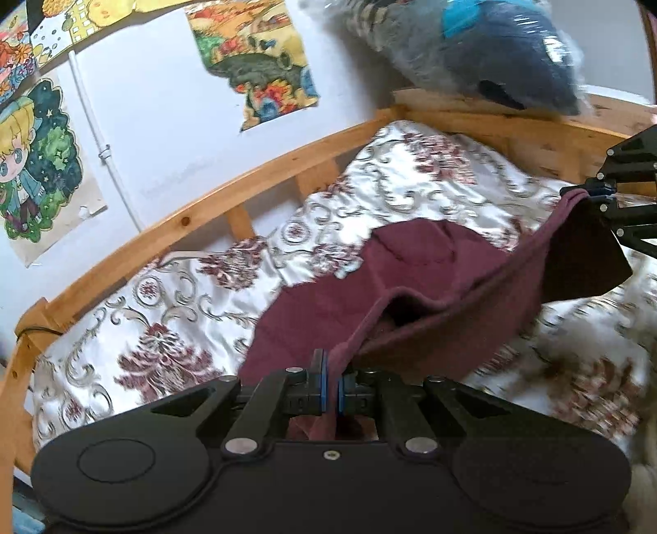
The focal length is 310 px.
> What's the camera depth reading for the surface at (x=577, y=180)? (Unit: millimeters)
471 millimeters
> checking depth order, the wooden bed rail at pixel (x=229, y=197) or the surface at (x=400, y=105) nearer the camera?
The wooden bed rail at pixel (x=229, y=197)
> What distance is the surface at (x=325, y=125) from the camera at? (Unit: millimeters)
751 millimeters
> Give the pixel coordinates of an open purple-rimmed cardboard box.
This photo doesn't show any open purple-rimmed cardboard box.
